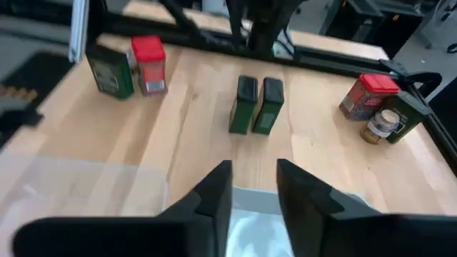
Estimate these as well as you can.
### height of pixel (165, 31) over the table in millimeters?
Roughly 16 millimeters

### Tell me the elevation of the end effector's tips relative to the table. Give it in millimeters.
Roughly 211 millimeters

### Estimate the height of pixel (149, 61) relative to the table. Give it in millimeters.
Roughly 76 millimeters

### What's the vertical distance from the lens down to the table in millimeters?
Roughly 305 millimeters

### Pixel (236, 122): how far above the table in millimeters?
Roughly 30 millimeters

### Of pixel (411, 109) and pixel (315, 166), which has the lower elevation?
Pixel (315, 166)

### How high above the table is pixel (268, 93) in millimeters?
Roughly 81 millimeters

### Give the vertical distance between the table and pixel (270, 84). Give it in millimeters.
Roughly 82 millimeters

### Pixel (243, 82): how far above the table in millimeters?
Roughly 83 millimeters

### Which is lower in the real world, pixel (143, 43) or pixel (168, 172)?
Pixel (168, 172)

